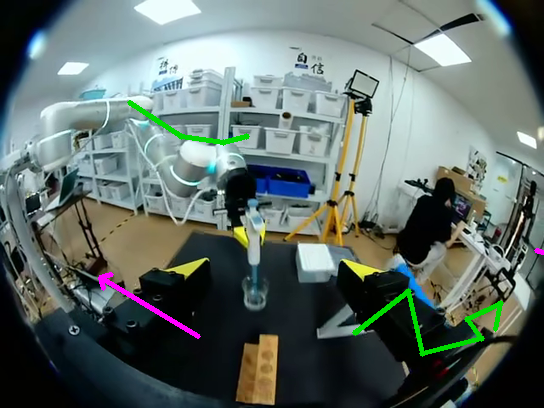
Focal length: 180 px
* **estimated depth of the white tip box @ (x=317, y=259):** 0.53 m
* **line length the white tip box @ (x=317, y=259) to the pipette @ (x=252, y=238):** 0.30 m
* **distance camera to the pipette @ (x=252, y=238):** 0.32 m
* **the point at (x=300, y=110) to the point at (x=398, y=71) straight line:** 1.79 m
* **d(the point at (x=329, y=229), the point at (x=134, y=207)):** 2.74 m
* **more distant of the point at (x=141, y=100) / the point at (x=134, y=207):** the point at (x=134, y=207)
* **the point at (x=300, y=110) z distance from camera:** 1.56 m
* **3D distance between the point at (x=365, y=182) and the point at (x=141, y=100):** 2.54 m
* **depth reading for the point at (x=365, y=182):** 2.28 m
